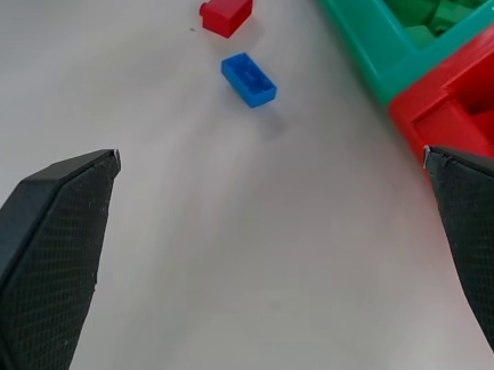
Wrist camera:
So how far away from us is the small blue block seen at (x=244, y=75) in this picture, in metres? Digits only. 0.236
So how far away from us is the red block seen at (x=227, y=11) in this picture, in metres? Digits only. 0.263
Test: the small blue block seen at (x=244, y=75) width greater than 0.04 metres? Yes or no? No.
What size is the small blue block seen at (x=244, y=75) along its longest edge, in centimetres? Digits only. 3.2
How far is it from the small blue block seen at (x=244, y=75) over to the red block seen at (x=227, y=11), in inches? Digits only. 1.9
